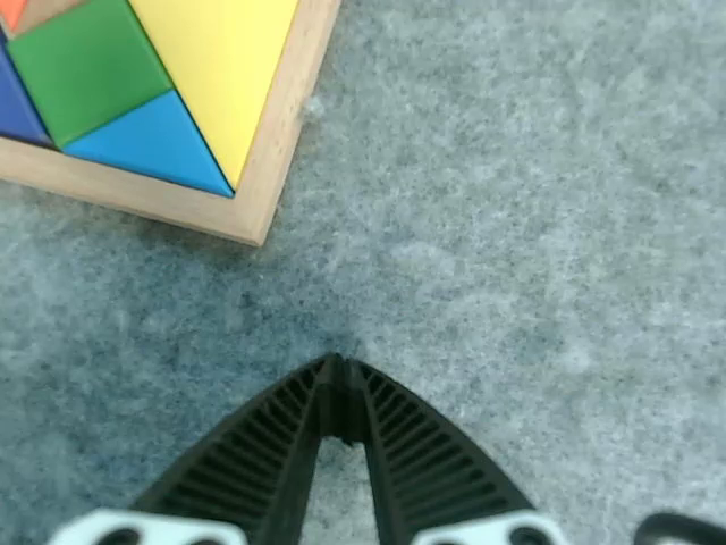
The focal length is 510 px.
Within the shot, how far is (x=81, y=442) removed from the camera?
12.7 centimetres

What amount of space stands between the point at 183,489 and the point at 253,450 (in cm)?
1.4

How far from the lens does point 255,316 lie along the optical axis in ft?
0.44

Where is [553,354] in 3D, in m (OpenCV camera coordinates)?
(0.046, 0.021, 0.133)

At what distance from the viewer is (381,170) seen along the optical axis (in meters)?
0.14

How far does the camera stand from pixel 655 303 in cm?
13.6

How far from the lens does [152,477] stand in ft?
0.42

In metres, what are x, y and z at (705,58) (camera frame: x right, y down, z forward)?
(0.096, -0.062, 0.149)

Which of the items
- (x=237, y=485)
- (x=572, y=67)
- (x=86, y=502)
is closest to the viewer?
(x=237, y=485)

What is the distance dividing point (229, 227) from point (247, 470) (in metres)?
0.06

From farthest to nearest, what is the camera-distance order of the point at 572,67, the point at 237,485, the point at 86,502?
the point at 572,67, the point at 86,502, the point at 237,485

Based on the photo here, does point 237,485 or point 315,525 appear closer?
point 237,485

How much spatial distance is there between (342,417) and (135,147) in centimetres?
8.5

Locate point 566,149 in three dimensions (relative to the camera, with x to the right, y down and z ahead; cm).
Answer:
(5.3, -3.5, 14.3)

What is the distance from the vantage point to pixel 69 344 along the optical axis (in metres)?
0.13

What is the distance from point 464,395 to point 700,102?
107 mm

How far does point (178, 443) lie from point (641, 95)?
157 millimetres

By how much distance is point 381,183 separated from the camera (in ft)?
0.46

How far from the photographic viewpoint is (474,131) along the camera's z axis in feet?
0.47

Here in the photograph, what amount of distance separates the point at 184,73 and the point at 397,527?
120mm

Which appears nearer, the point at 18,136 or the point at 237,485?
the point at 237,485

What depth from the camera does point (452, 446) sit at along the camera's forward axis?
0.09m
